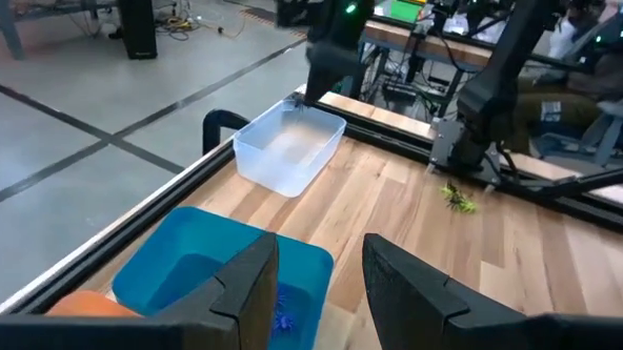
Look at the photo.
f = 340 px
How much further along its pointing direction must the tool tip go to reach the level of the teal bin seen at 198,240? Tell me briefly.

Close to 26.1 cm.

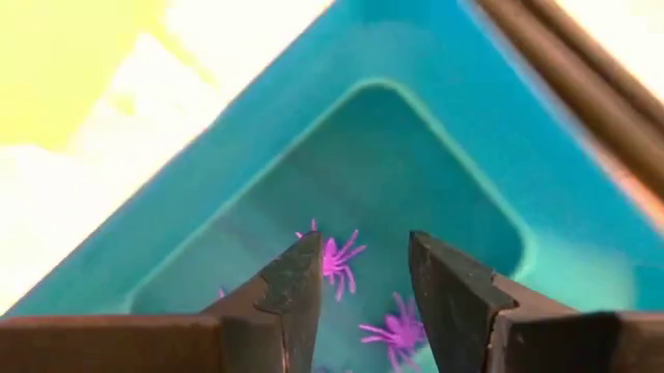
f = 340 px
How much further along its pointing direction must the tool tip go to reach the level of the purple spider seen at 402,336? Tell me briefly.

Close to 2.4 cm.

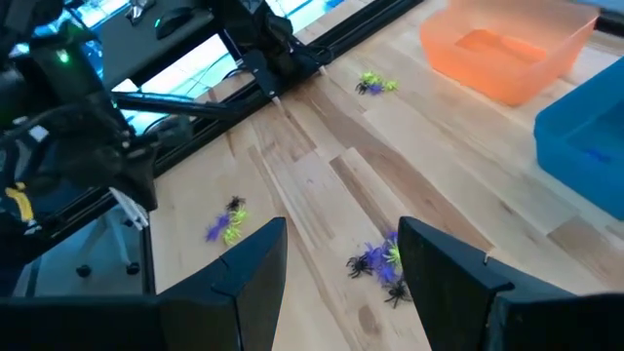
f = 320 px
How much further along its pointing direction must the tool tip go to reach the level of the teal bin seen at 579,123? Tell me briefly.

Close to 26.2 cm.

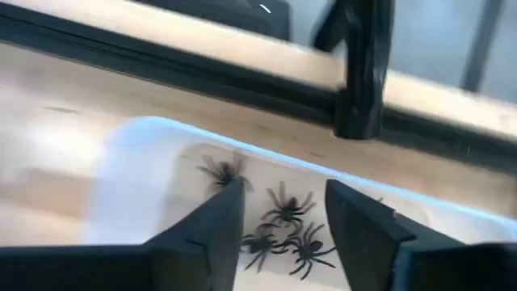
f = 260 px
How much further along its pointing direction must the tool tip go to reach the level of the black spider seen at 287,211? Tell me briefly.

Close to 4.4 cm.

